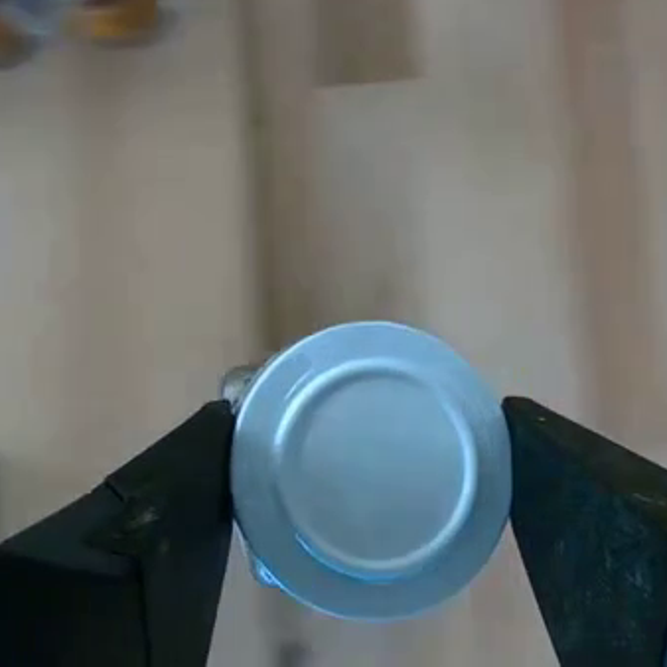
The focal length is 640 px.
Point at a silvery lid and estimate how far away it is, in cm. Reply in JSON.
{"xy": [371, 443], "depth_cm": 9.3}
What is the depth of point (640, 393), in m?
0.26
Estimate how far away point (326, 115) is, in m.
0.27
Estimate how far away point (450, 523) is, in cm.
9.2
